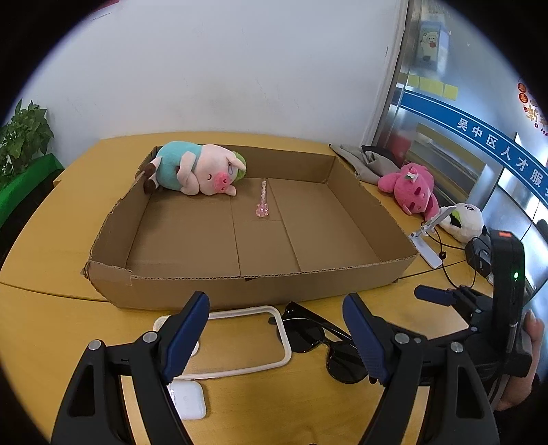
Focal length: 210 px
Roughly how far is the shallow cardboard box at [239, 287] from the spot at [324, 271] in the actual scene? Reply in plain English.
About 85 mm, straight-line.
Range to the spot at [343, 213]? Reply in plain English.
Roughly 451 mm.
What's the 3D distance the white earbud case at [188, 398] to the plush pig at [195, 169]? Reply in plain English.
Best guess: 348 mm.
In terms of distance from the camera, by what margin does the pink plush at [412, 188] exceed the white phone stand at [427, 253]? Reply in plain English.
The pink plush at [412, 188] is 97 mm farther back.
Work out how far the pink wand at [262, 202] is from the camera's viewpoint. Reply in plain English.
Roughly 397 mm.
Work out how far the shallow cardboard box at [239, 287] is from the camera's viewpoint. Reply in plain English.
Depth: 194 mm.
